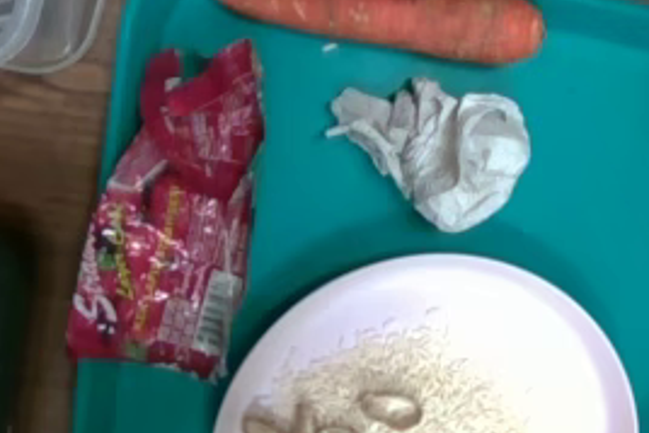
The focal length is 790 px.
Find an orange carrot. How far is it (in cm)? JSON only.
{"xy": [471, 25], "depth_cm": 30.6}
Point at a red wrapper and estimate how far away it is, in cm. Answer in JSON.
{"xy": [165, 252], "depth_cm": 30.1}
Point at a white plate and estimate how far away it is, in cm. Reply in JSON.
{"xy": [514, 325], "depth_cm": 34.5}
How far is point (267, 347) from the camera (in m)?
0.323
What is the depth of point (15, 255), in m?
0.307
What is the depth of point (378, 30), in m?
0.307
